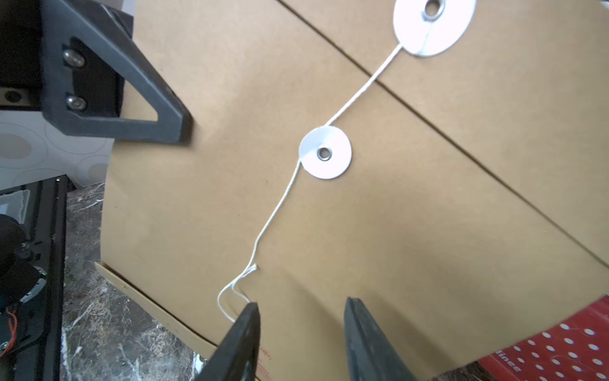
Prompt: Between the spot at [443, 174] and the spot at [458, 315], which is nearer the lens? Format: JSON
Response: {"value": "spot at [443, 174]"}

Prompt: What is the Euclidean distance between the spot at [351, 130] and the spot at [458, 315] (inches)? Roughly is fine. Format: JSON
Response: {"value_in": 4}

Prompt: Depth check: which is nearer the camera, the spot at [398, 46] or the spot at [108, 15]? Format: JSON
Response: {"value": "spot at [398, 46]"}

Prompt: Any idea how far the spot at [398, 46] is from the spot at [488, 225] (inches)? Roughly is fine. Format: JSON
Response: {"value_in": 3}

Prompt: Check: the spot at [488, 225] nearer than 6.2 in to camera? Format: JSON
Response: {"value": true}

